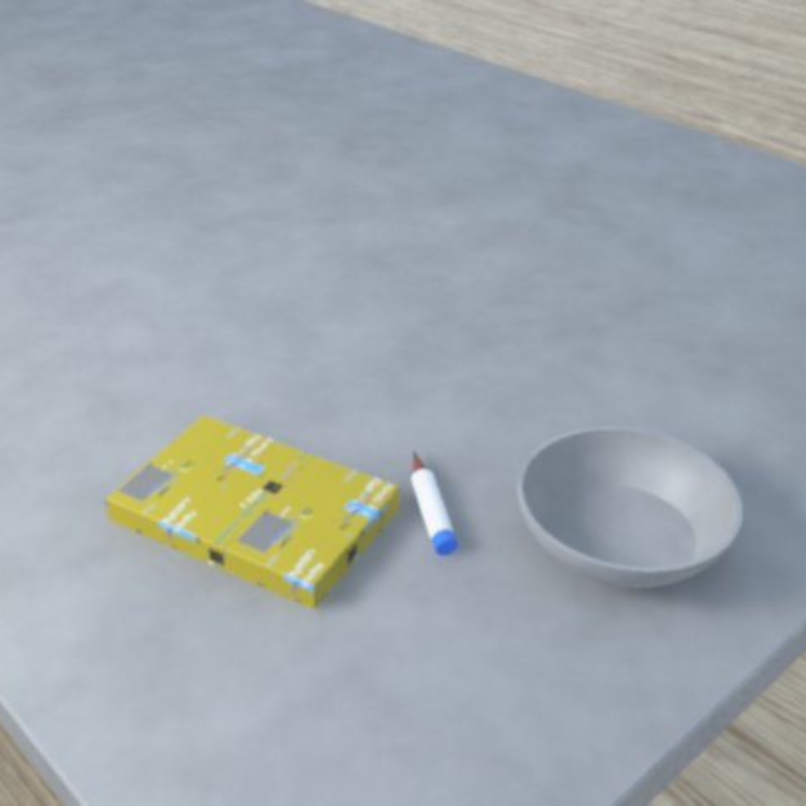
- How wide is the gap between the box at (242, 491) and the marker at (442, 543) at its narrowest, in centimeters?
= 1.1
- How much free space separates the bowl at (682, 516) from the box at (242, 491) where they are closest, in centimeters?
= 6.9
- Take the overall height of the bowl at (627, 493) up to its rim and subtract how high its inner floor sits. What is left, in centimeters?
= 2.9
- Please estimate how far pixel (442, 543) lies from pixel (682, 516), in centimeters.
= 14.0
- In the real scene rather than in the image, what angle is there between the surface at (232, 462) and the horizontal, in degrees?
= 0
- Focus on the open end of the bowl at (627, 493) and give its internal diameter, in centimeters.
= 11.4
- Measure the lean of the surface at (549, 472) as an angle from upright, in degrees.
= 32
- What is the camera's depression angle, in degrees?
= 36
